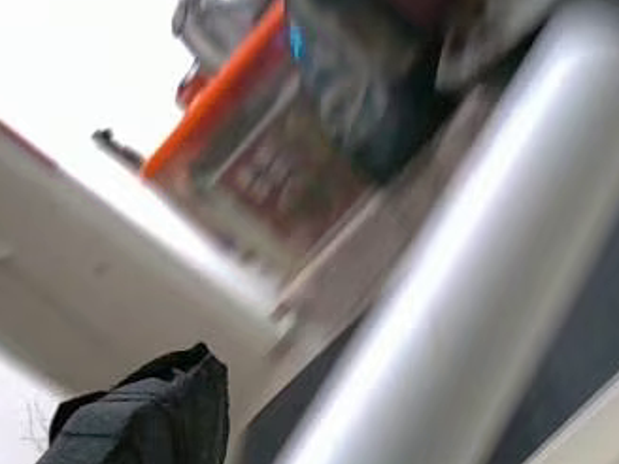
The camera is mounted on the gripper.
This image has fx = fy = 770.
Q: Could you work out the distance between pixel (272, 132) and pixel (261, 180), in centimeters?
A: About 7.1 centimeters
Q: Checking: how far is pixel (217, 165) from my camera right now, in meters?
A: About 1.124 meters
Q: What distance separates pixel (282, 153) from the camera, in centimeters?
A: About 110.6 centimeters
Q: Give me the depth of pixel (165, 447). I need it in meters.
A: About 0.085 meters
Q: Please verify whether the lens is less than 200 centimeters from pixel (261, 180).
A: Yes
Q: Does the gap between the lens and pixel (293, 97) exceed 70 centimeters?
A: Yes
